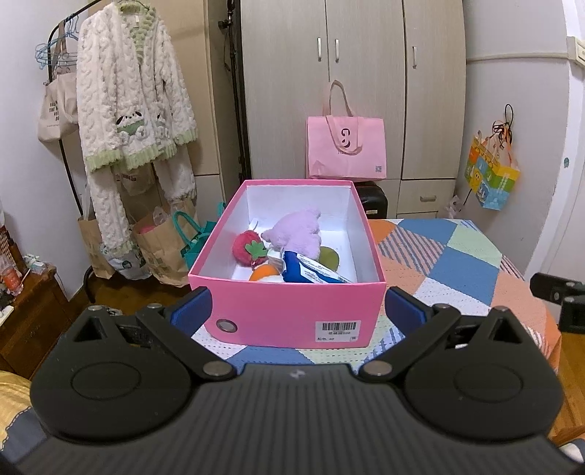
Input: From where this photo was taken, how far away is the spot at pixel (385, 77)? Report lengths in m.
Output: 1.013 m or so.
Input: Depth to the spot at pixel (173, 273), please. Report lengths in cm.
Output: 111.5 cm or so.
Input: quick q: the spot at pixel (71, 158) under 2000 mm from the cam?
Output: yes
